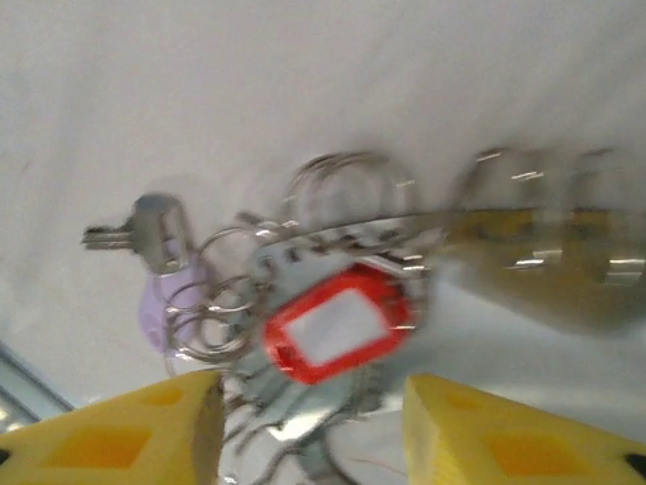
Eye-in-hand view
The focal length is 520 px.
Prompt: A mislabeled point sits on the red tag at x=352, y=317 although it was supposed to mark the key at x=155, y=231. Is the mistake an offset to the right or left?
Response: right

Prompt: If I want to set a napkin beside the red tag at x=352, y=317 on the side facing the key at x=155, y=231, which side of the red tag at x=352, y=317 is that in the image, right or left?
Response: left

